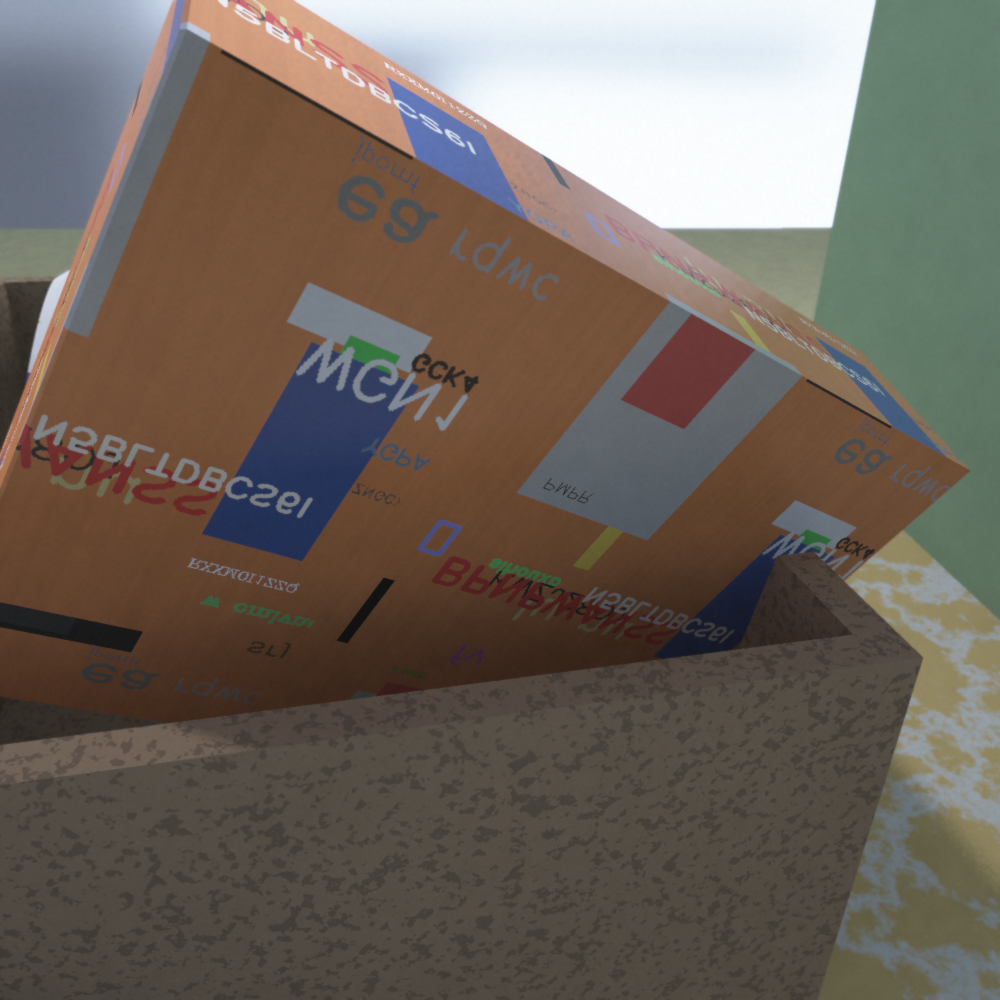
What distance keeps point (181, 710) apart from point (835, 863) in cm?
17.8

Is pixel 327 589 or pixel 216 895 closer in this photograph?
pixel 216 895

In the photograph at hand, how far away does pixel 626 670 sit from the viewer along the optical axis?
19.7cm

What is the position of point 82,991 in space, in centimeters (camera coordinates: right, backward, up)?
(-9.1, -19.3, -10.8)

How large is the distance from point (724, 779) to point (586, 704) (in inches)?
1.83

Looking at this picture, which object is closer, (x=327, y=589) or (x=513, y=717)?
(x=513, y=717)

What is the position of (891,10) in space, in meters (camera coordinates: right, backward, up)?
(0.264, -0.593, 0.331)

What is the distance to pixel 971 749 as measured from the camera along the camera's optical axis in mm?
417

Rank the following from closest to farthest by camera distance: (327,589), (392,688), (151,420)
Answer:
(151,420) < (327,589) < (392,688)

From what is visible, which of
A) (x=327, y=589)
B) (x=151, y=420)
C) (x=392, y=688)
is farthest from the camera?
(x=392, y=688)

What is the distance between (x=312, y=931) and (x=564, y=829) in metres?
0.062

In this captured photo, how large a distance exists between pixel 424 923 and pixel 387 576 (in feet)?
0.269

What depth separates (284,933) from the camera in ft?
0.651

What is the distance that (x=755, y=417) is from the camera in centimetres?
20.4

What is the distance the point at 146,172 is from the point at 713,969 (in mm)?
239

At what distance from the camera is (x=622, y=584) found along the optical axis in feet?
0.774

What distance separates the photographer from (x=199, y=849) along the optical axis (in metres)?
0.181

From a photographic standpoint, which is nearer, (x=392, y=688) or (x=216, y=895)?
(x=216, y=895)

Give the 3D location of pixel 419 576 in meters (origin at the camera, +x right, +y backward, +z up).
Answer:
(-0.020, -0.217, -0.019)

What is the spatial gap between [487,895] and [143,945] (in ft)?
0.250

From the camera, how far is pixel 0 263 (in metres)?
3.796

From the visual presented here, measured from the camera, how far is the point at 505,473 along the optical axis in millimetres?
200

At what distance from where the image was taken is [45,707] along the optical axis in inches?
16.71
